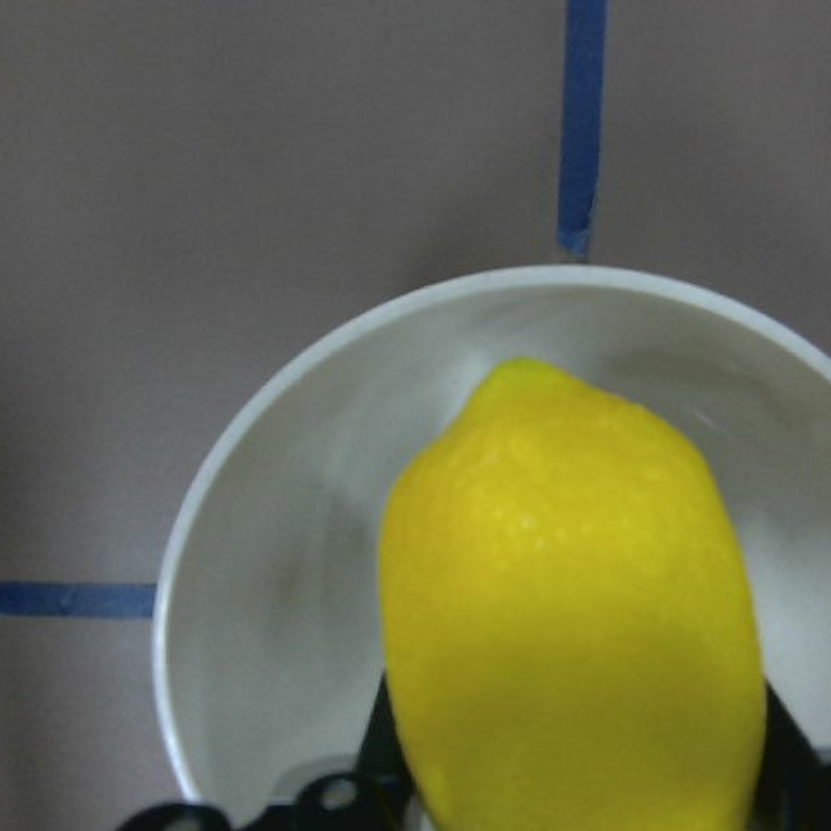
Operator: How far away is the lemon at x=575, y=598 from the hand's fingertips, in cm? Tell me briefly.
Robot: Distance from the fingertips to the lemon at x=575, y=598: 4.8 cm.
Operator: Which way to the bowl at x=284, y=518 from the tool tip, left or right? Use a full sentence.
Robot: To reach the bowl at x=284, y=518, the hand has to go left.
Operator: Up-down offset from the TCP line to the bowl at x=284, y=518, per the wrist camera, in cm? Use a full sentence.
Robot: In the end effector's frame, the bowl at x=284, y=518's up/down displacement from the approach line is 3.3 cm up.
